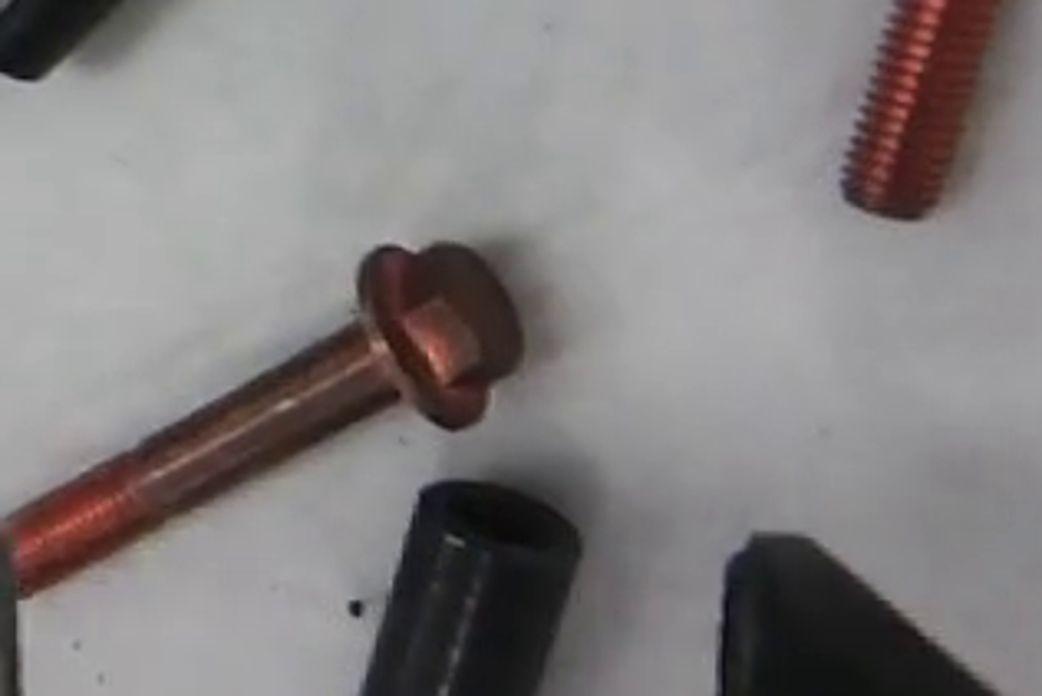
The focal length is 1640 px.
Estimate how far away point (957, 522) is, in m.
0.162
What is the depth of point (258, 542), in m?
0.185
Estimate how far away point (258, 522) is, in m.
0.185
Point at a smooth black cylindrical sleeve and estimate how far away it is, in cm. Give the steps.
Location: (492, 555)
Endpoints: (381, 643), (536, 691)
Apparent span = √((536 - 381)² + (691 - 643)²) = 162 px
Real span ≈ 1.6 cm
Distance from the camera = focal length · real span / apparent span = 1640 · 1.6 / 162 = 16.2 cm
